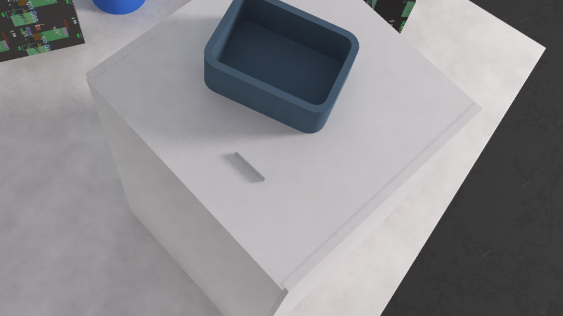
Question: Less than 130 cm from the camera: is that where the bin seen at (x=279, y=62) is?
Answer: yes

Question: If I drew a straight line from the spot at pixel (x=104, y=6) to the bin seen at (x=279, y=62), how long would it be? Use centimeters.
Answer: They're about 64.8 cm apart.

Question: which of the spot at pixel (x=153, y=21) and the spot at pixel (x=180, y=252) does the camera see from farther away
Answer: That would be the spot at pixel (x=153, y=21).

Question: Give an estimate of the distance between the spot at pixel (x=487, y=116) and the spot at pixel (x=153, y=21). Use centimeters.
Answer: Roughly 67.2 cm in a straight line.

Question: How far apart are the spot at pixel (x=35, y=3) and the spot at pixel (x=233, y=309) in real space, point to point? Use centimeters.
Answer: Estimated: 59.9 cm.

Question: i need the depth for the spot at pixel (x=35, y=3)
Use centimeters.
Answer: Looks like 108.0 cm.

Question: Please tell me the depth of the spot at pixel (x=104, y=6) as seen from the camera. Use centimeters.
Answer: The spot at pixel (x=104, y=6) sits about 124.1 cm away.

